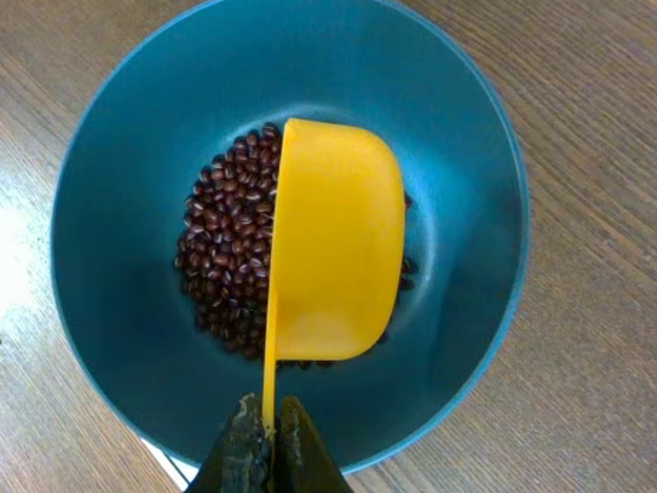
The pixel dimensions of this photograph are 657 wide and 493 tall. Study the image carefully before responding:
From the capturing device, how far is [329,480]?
61mm

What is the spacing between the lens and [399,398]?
0.547ft

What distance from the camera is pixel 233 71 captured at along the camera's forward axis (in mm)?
194

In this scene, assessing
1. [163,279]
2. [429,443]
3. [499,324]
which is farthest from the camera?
[429,443]

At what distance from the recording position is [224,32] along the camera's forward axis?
17.5cm

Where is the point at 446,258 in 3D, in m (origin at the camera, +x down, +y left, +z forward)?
(0.005, -0.047, 0.194)

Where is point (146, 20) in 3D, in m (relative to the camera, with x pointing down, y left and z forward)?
(-0.147, 0.119, 0.289)

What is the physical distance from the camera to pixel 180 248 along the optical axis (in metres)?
0.22

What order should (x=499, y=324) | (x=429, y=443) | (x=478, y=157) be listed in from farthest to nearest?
(x=429, y=443)
(x=478, y=157)
(x=499, y=324)

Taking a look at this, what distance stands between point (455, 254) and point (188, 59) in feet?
0.43

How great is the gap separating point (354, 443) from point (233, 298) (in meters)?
0.09

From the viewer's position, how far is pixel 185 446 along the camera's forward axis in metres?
0.15

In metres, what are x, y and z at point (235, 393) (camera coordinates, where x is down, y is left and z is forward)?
(0.063, 0.040, 0.194)

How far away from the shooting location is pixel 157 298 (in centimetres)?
20.6

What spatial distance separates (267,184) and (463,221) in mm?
89

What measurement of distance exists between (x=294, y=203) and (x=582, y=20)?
218 mm

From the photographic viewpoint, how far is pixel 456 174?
0.586 ft

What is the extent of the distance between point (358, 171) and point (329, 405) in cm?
11.0

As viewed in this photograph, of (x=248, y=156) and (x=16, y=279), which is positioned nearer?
(x=248, y=156)

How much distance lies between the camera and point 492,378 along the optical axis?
0.23 meters

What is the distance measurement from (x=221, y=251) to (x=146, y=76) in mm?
83

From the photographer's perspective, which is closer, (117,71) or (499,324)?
(499,324)
